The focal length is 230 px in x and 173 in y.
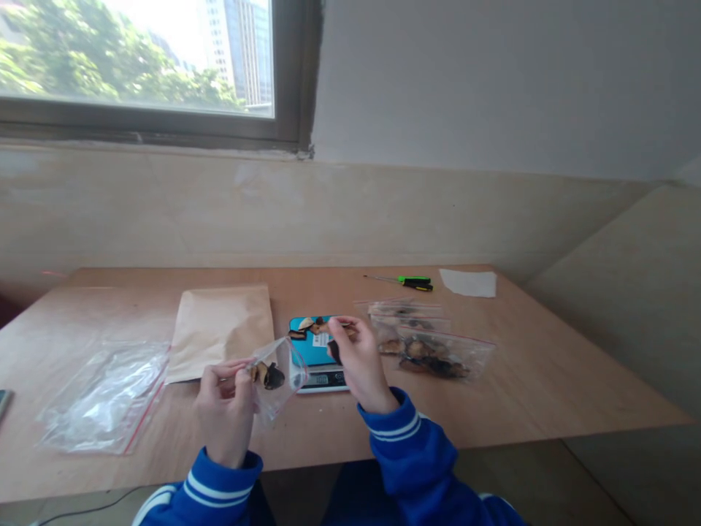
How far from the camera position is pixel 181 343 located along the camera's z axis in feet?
1.22

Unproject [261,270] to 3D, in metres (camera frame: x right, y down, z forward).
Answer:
(-0.262, 0.030, 0.652)

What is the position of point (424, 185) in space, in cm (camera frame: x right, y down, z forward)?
(16.6, -24.1, 57.6)

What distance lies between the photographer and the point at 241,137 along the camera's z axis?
16.14 inches

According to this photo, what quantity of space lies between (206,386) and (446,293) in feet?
2.02

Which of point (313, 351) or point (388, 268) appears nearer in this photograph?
point (313, 351)

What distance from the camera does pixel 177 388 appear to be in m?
0.34

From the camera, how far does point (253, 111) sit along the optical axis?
1.290 feet

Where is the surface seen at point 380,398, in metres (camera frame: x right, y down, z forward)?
(0.032, 0.196, 0.259)

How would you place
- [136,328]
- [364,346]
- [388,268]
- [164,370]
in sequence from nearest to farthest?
[364,346], [164,370], [136,328], [388,268]

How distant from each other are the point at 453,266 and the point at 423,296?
221mm

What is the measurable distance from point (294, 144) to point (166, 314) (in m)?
0.54

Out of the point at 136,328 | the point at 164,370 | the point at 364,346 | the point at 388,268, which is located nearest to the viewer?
the point at 364,346

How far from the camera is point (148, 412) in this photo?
0.992 feet

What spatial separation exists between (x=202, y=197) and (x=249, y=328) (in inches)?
14.91

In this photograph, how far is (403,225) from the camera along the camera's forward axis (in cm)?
64.8

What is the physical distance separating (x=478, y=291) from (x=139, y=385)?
31.48 inches

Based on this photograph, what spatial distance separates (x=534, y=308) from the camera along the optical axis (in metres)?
0.68

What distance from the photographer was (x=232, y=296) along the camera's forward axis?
468 millimetres

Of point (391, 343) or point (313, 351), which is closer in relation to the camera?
point (313, 351)

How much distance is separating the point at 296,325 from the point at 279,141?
1.562 ft

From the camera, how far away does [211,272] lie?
24.21 inches

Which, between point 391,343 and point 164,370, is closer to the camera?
point 164,370
